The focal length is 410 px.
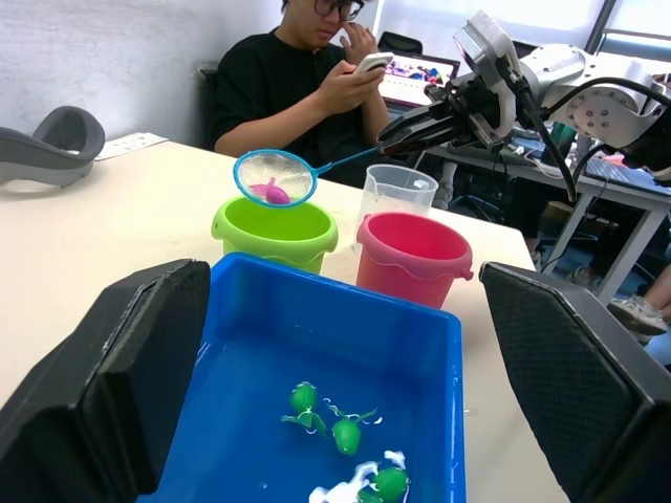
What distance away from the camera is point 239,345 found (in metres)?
0.337

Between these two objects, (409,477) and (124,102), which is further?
(124,102)

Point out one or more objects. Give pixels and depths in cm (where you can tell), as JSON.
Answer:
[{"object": "clear cup", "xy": [396, 192]}, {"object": "seated person", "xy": [303, 79], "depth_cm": 94.8}]

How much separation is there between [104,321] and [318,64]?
1001 mm

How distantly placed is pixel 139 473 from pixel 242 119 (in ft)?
2.938

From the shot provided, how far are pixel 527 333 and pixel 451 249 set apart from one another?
0.353 meters

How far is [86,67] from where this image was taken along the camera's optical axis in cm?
69.1

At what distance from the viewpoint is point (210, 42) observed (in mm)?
899

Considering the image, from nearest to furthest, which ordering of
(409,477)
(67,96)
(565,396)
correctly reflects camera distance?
(565,396)
(409,477)
(67,96)

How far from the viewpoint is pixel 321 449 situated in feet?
0.882

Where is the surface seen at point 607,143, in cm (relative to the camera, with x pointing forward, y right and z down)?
(38.2, 25.7, -10.1)

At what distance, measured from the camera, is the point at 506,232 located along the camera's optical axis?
2.305ft

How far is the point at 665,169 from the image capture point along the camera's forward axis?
364 mm

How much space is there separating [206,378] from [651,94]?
0.418 metres

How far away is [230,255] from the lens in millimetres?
339

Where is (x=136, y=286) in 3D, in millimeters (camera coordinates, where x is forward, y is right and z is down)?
(73, -35, 6)

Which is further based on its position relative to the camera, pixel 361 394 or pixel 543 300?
pixel 361 394

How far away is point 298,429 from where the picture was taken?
279 millimetres
